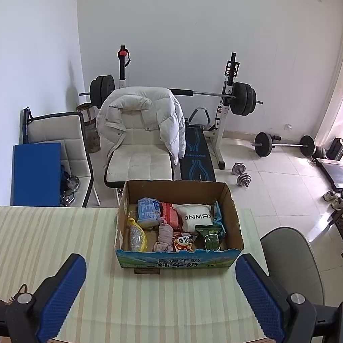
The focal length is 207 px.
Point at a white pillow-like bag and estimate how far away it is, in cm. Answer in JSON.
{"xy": [193, 218], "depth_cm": 62.5}
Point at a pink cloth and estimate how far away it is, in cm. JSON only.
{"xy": [164, 237], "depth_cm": 60.0}
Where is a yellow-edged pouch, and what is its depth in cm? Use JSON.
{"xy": [136, 237], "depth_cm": 59.8}
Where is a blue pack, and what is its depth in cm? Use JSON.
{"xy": [147, 211], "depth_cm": 64.8}
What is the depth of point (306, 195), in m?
1.788
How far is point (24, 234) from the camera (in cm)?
62.7
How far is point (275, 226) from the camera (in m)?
1.533
